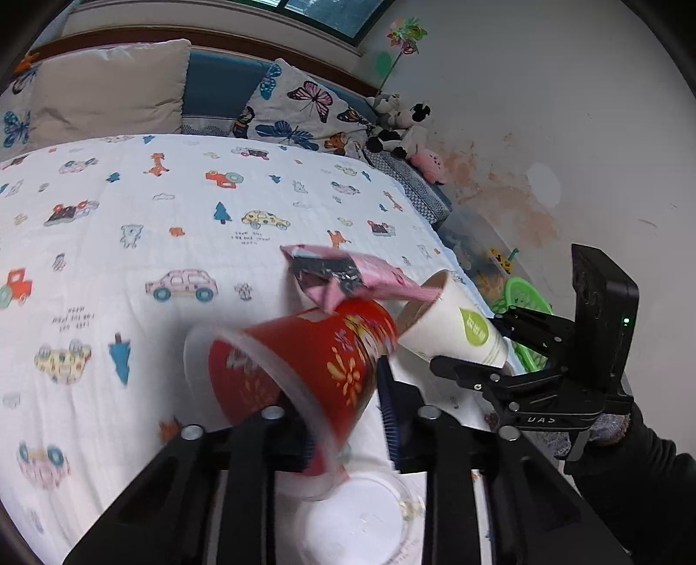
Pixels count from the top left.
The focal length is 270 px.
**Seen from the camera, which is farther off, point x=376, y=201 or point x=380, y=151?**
Point x=380, y=151

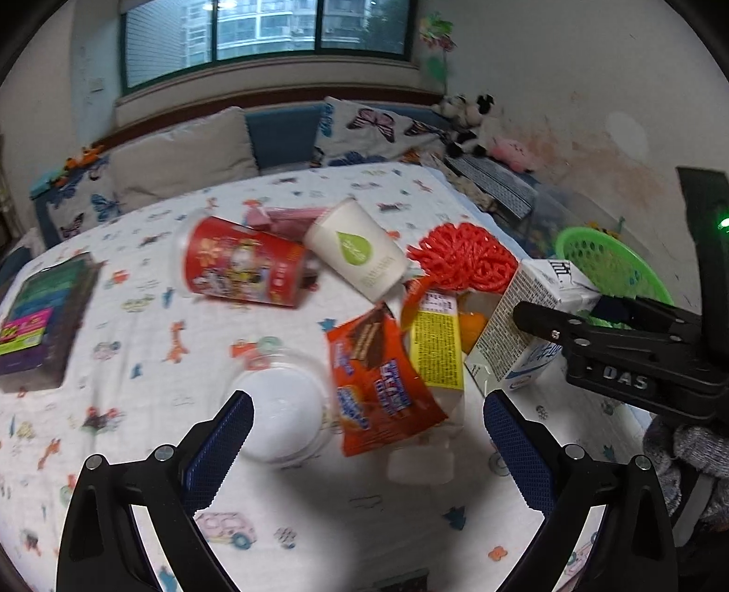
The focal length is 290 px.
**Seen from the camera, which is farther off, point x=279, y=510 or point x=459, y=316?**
Point x=459, y=316

